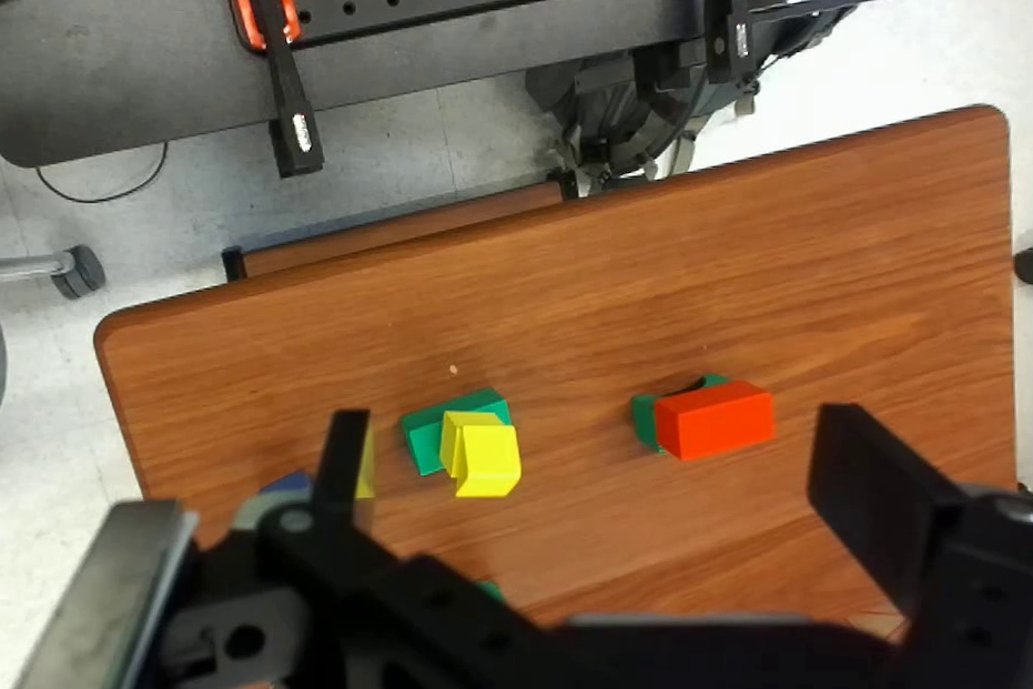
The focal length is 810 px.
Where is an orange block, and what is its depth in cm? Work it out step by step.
Location: (712, 418)
Endpoints: (657, 433), (772, 406)
Apparent span = √((772 − 657)² + (433 − 406)²) = 118 px
Physical span ≈ 7.2 cm
Distance = focal length × physical span / apparent span = 810 × 7.2 / 118 = 49.4 cm
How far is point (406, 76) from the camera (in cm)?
49.3
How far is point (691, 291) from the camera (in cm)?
53.2
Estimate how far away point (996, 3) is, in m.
1.474
